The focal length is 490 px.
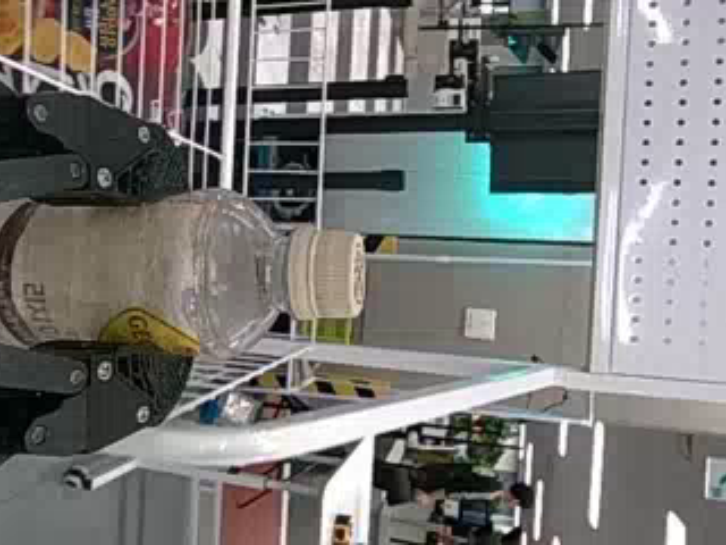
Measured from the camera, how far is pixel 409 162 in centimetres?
215.2

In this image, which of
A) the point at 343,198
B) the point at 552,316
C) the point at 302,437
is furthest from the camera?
the point at 343,198

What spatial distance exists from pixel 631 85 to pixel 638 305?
0.588 feet

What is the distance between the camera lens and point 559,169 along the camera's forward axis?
1.33 m

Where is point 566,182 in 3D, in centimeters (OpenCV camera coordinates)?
(55.4, -24.5, 134.2)

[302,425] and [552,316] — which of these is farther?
[552,316]

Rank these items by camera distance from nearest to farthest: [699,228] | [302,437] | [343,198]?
[302,437]
[699,228]
[343,198]

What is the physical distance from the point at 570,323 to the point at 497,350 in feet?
0.99

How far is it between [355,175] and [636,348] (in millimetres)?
1344

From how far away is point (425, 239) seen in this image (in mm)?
2117

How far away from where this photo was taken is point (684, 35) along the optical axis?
39.3cm

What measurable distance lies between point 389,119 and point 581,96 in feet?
1.65

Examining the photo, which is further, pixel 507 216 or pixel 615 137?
pixel 507 216

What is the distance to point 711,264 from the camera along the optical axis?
15.27 inches

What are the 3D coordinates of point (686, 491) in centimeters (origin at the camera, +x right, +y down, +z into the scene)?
(172.9, 117.3, 262.2)

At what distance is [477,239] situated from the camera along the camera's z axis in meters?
2.06

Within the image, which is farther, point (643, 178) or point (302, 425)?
point (643, 178)

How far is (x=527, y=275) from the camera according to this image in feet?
6.52

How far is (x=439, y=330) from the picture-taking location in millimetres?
2067

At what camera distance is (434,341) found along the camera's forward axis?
2.07 metres

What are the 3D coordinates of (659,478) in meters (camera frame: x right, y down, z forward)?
(1.619, 1.124, 2.681)

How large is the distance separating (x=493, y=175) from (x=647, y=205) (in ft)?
3.39

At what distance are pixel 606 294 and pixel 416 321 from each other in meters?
1.70
